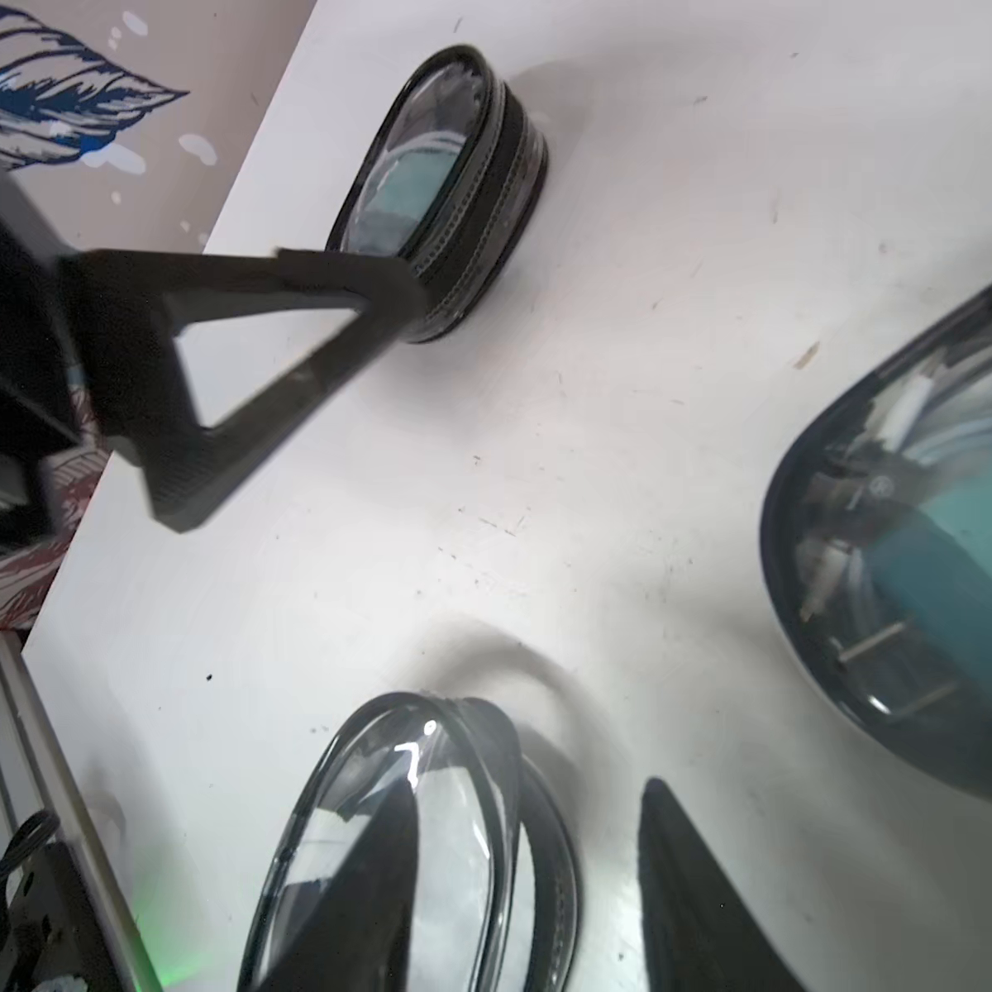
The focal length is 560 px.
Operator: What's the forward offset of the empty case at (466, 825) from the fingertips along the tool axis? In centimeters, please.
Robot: Around 2.5 centimeters to go.
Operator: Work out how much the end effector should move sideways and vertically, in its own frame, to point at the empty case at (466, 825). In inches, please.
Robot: Move the gripper 0.6 inches left and 1.6 inches down.
